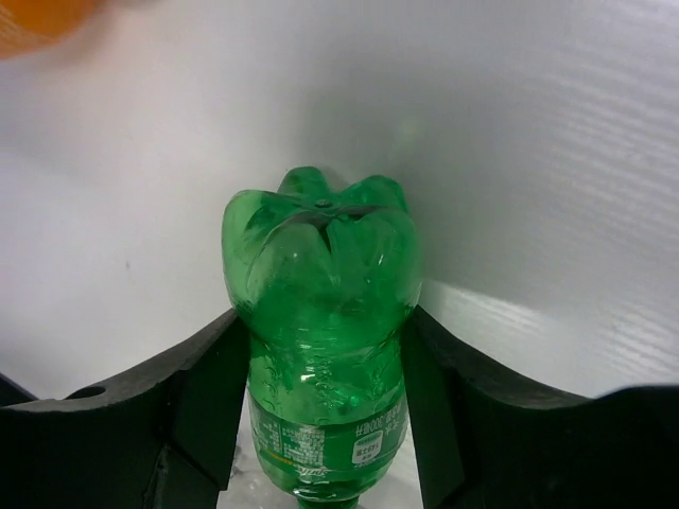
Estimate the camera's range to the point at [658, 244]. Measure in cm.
12.8 cm
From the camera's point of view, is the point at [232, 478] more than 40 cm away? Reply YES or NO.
NO
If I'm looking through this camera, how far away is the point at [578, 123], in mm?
125 mm
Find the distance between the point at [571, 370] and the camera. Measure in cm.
15.6 cm
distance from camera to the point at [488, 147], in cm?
13.8 cm
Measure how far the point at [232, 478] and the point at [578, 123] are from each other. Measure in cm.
24.6 cm
